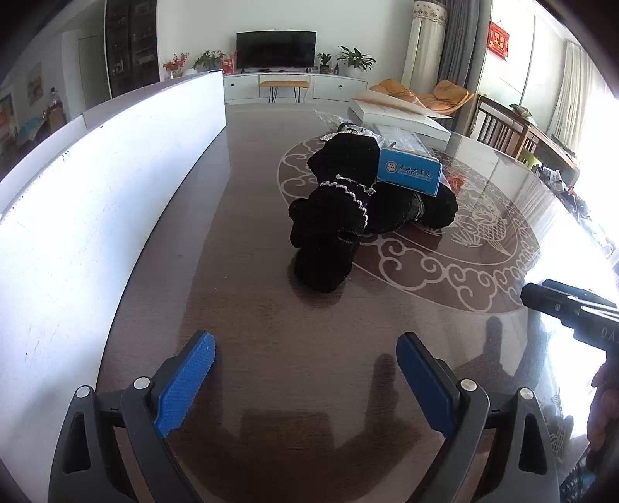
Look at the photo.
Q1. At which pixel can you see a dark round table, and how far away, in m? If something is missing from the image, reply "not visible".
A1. column 251, row 328, 0.12 m

